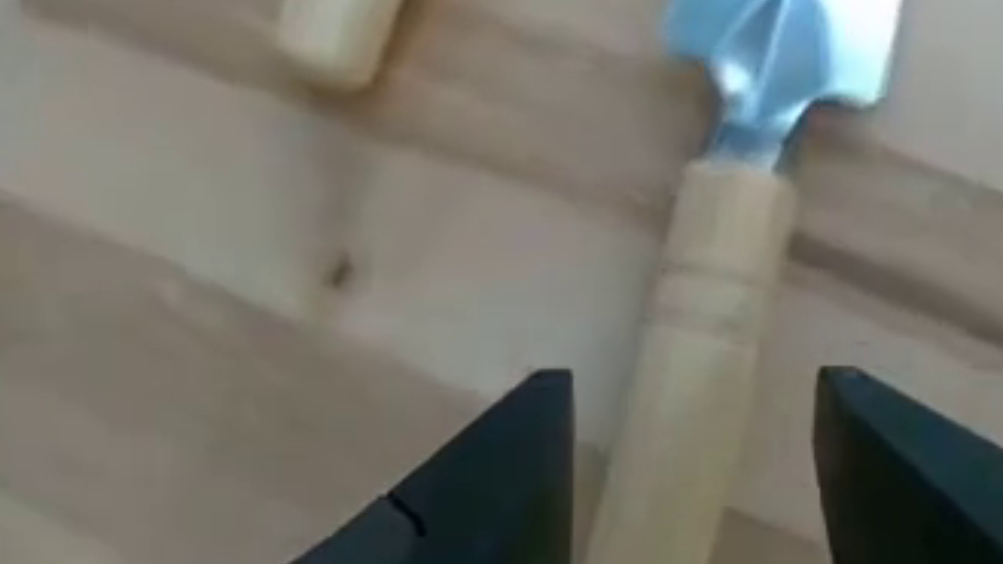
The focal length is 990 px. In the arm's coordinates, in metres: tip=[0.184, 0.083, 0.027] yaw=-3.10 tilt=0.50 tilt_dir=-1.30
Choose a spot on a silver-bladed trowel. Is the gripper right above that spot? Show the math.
Silver-bladed trowel: pixel (785, 10)
Going straight down, the gripper lands at: (721, 404)
Offset right in the image ≈ 0.010 m
Offset up in the image ≈ 0.059 m
Image right, in the arm's axes = (cos(yaw), sin(yaw)) = (cos(-3.10), sin(-3.10)) = (-0.999, -0.042)
Image up, in the arm's axes = (-sin(yaw), cos(yaw)) = (0.042, -0.999)
Move = offset right * image right + offset up * image up = 0.010 * (-0.999, -0.042) + 0.059 * (0.042, -0.999) = (-0.008, -0.059) m
Goal = tip + move = (0.184, 0.083) + (-0.008, -0.059) = (0.176, 0.024) m
Length of the move = sqrt((-0.008)^2 + (-0.059)^2) = 0.060 m
Lined up (within 0.02 m)? 0.060 >= 0.02, so no
